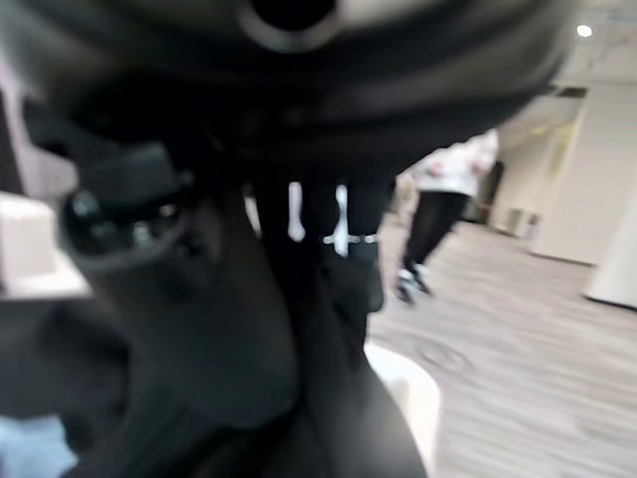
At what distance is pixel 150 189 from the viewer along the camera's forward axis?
0.059m

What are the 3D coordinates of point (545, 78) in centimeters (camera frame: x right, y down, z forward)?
(4.8, -3.6, 6.3)

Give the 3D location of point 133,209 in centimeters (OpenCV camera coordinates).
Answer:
(-3.7, -0.8, 6.1)

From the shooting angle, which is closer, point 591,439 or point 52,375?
point 52,375

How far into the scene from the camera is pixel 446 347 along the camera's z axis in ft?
4.455

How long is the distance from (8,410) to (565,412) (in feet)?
4.643

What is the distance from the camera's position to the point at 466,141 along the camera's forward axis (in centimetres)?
7.4

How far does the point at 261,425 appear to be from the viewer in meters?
0.091

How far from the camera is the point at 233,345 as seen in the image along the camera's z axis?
77 millimetres

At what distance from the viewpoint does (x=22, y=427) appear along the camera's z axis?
0.143m

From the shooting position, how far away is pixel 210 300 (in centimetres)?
7.0

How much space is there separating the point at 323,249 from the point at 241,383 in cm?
6.9

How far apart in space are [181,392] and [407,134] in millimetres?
88

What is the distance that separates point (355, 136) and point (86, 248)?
59 millimetres

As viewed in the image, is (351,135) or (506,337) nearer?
(351,135)

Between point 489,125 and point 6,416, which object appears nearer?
point 489,125

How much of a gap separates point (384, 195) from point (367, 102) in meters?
0.089

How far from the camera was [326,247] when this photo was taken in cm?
13.7

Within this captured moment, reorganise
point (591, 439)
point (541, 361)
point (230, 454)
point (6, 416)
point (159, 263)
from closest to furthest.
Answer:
point (159, 263), point (230, 454), point (6, 416), point (591, 439), point (541, 361)

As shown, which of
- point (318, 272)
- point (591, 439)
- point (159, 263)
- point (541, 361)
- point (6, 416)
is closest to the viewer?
point (159, 263)

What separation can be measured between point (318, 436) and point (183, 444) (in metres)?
0.040

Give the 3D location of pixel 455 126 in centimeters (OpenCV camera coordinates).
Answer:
(3.0, -2.7, 6.6)

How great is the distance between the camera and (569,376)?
48.61 inches
